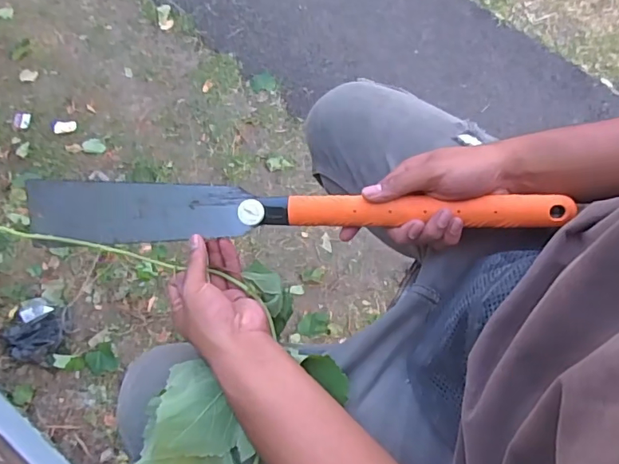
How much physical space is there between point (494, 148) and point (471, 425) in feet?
0.81

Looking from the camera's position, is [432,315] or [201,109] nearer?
[432,315]

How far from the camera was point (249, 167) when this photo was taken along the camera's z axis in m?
2.57

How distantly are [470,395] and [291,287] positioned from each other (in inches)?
76.06

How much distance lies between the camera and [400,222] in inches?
18.47

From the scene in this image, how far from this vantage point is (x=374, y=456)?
0.39 m

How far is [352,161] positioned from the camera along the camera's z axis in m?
0.58

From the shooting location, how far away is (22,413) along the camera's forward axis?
2111mm

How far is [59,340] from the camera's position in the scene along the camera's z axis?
2252 mm

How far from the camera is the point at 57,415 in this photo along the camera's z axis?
2136mm

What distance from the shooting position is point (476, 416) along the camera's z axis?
337 mm

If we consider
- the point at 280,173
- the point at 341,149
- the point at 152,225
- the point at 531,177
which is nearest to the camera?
the point at 531,177

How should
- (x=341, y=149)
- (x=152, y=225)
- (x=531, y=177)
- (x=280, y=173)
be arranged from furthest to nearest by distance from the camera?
(x=280, y=173) → (x=341, y=149) → (x=152, y=225) → (x=531, y=177)

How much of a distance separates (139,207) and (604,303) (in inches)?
17.13

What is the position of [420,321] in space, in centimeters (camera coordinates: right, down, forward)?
(11.0, 8.8, 48.1)

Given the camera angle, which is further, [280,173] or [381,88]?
[280,173]

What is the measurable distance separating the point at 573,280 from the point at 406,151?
11.12 inches

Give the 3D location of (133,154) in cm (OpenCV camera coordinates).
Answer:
(-93.8, -41.7, 267.9)

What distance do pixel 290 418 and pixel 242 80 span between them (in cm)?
258.9

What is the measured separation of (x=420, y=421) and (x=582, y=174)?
0.879 ft

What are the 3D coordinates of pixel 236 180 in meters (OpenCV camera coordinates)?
(-0.371, -0.263, 2.534)

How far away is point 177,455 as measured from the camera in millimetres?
448

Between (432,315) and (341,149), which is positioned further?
(341,149)
